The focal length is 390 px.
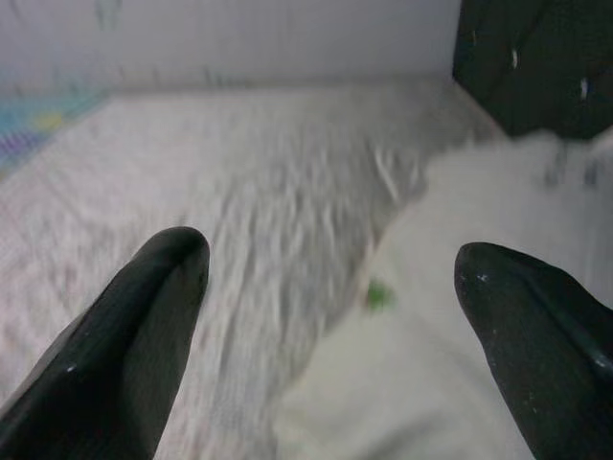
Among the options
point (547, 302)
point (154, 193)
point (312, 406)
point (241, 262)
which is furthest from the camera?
point (154, 193)

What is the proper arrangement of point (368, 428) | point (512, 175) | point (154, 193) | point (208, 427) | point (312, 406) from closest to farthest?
point (368, 428) → point (312, 406) → point (208, 427) → point (512, 175) → point (154, 193)

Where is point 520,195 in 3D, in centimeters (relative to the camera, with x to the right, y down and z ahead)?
(24.4, -4.0, 44.6)

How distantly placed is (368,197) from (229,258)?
0.298 meters

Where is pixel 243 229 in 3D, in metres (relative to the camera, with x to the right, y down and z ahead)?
(-0.117, 0.000, 0.703)

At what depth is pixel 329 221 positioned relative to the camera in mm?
710

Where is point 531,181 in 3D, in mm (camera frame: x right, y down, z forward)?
(269, -58, 467)

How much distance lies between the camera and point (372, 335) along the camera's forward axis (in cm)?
35.8

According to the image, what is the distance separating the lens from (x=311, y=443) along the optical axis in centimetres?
35.1

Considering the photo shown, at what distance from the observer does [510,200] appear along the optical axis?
0.439 metres

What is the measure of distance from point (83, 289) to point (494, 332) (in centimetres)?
65.1

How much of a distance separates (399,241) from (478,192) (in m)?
0.119

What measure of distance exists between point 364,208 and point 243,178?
0.912ft

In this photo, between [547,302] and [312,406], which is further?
[312,406]

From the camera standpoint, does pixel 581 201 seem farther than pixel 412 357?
Yes

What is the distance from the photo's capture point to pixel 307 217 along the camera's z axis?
72.4 cm

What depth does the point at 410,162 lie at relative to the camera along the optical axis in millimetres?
867

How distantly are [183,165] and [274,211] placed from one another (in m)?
0.310

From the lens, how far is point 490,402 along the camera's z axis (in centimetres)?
28.1

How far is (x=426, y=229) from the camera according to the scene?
43.7cm

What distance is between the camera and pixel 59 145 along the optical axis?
105.7cm

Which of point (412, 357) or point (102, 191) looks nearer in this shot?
point (412, 357)

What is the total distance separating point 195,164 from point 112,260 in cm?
33.9
